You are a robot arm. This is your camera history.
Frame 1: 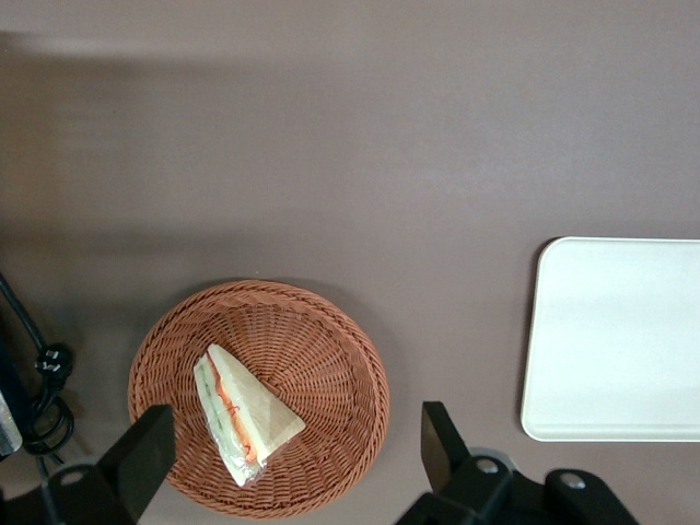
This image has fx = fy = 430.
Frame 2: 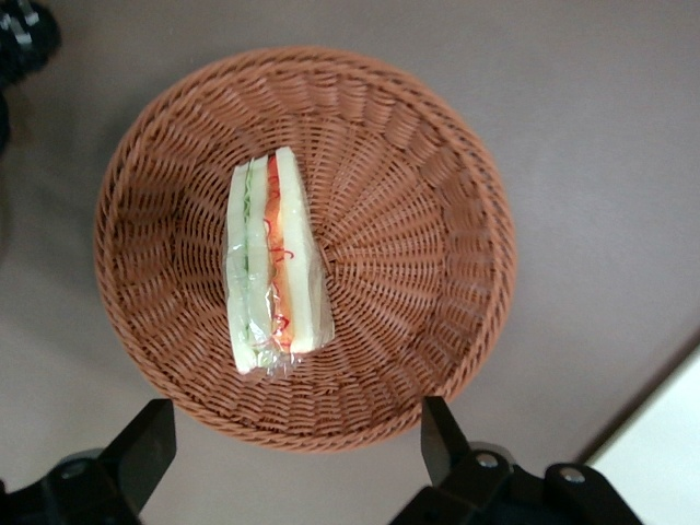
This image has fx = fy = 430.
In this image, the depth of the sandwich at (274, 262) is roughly 26 cm.
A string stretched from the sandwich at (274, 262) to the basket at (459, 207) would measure 14 cm.
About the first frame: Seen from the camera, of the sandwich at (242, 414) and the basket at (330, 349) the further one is the basket.
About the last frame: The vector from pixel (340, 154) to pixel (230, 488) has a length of 34 cm.
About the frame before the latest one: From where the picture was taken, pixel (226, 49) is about 46 cm away.
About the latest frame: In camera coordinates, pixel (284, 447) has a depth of 34 cm.
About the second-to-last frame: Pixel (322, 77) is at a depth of 47 cm.
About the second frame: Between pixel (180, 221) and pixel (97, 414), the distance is 21 cm.
